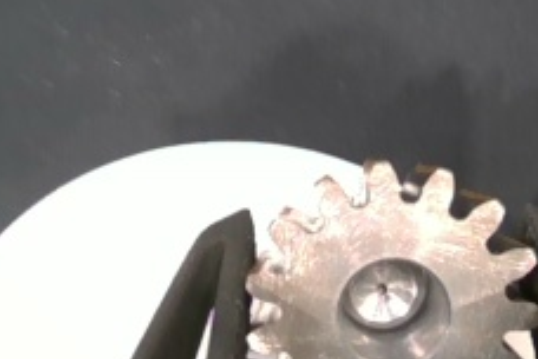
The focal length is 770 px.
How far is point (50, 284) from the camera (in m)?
0.155
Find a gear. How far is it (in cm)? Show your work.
Location: (383, 282)
Endpoints: (258, 324), (506, 294)
Apparent span = sqrt((506 - 258)^2 + (324 - 294)^2) = 250 px
Actual span: about 3.4 cm
Depth = focal length * actual span / apparent span = 770 * 3.4 / 250 = 10.5 cm
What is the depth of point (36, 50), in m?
0.155
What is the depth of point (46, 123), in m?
0.158
